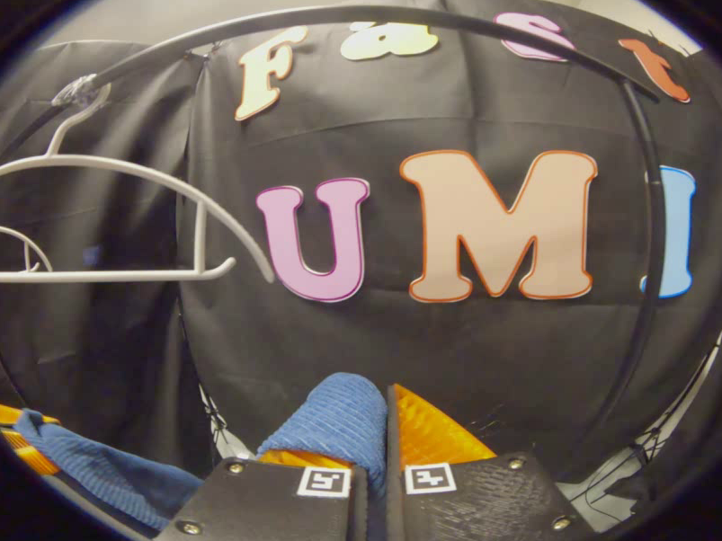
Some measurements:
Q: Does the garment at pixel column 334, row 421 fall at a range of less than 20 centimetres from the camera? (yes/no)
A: yes
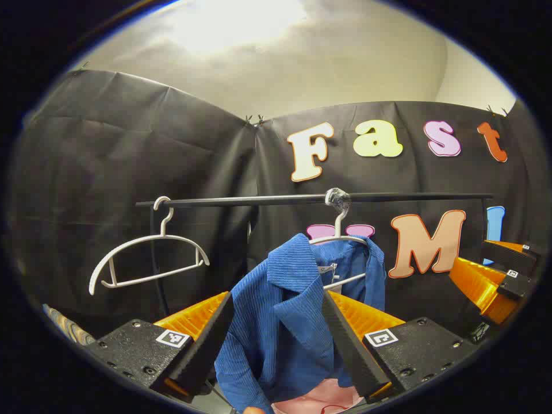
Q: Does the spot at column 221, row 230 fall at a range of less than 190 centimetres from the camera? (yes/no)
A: yes
